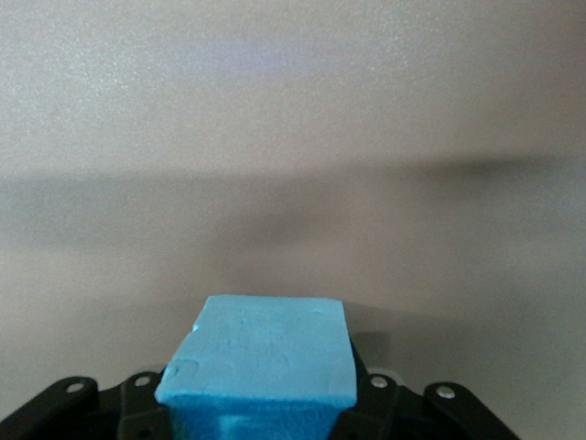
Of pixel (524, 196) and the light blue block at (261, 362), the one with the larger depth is pixel (524, 196).
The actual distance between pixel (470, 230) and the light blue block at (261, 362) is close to 9 cm.
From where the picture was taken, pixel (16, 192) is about 14 cm away.
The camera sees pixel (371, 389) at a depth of 11 cm.
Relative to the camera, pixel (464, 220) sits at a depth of 14 cm.
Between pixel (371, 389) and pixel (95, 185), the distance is 13 cm.
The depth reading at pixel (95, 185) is 14 cm.
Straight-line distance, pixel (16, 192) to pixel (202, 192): 8 cm.
